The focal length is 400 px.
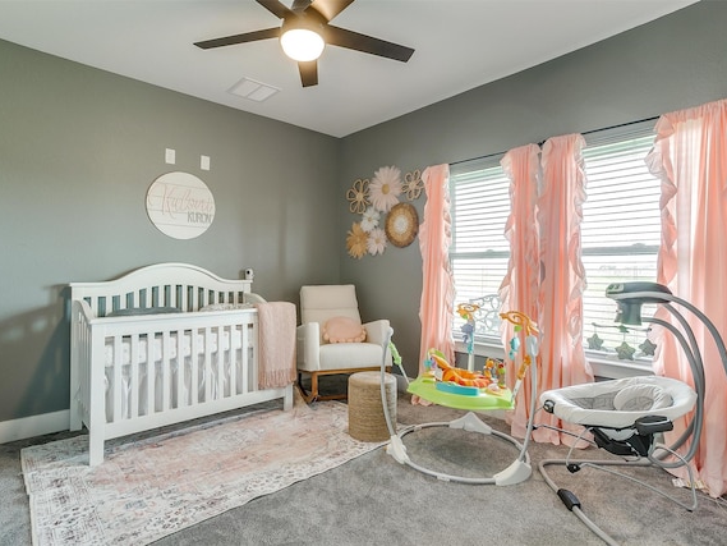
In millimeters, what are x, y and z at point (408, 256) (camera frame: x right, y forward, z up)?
(424, 3758, 157)

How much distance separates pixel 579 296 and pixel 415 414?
1458mm

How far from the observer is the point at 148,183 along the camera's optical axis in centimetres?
317

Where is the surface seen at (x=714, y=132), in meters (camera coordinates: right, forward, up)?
(1.83, 2.07, 0.73)

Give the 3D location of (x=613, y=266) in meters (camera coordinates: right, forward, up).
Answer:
(1.61, 2.55, 0.04)

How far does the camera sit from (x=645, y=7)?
2.25m

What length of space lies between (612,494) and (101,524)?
238 cm

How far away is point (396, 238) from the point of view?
382 cm

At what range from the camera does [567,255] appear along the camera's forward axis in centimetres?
257

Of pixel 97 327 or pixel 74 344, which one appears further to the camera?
pixel 74 344

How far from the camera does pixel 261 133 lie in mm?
3828

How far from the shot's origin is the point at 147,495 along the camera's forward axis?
6.32ft

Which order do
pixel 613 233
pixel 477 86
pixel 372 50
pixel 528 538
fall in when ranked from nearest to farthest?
pixel 528 538 → pixel 372 50 → pixel 613 233 → pixel 477 86

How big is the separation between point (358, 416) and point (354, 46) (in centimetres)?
221

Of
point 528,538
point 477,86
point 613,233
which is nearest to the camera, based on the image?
point 528,538

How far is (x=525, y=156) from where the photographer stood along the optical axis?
9.30 feet

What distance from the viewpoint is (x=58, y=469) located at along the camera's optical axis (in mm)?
2160

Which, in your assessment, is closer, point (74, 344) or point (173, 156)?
point (74, 344)

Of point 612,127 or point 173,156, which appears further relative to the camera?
point 173,156

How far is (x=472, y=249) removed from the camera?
11.0ft

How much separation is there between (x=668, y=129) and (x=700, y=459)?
5.81 ft

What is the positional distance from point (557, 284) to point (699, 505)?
1.30 m

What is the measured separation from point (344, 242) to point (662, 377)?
3.05 metres
